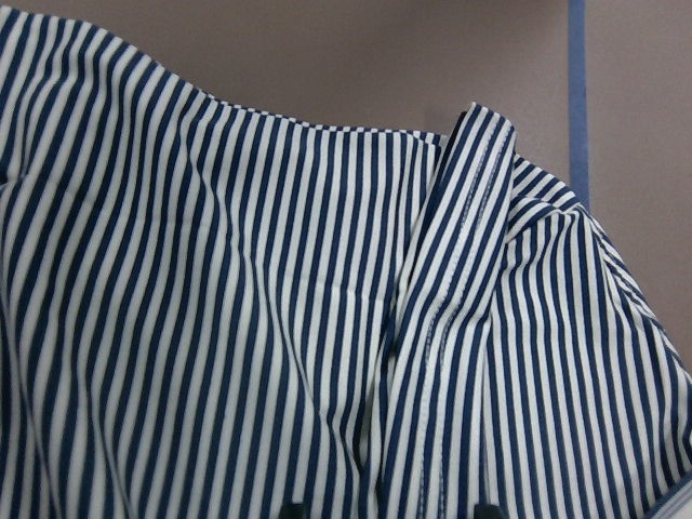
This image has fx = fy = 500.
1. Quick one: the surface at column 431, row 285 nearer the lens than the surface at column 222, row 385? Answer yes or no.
no
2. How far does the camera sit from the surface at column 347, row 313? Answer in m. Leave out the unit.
0.189
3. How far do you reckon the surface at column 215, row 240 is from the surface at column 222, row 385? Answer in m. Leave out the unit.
0.050
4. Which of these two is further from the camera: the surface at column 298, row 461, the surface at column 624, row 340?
surface at column 624, row 340
